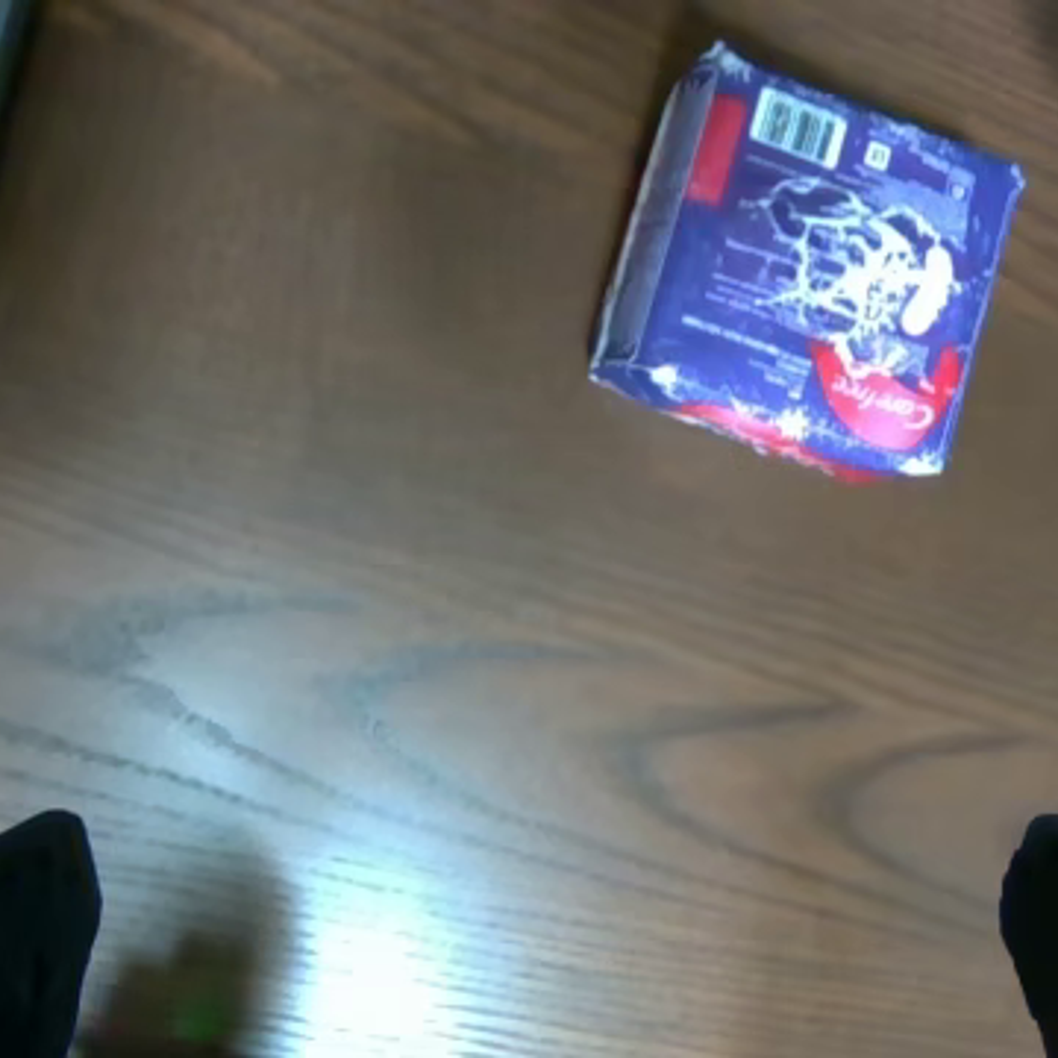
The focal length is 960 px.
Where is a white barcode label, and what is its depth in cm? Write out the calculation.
Pixel: (797, 127)
Edge pixels: (757, 112), (843, 143)
Span in pixels = √((843 - 757)² + (143 - 112)²) = 91 px
Actual span ≈ 3.2 cm
Distance from the camera = focal length × actual span / span in pixels = 960 × 3.2 / 91 = 33.8 cm
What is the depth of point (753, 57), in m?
0.38
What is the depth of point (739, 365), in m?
0.33
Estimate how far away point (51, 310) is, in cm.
34.0
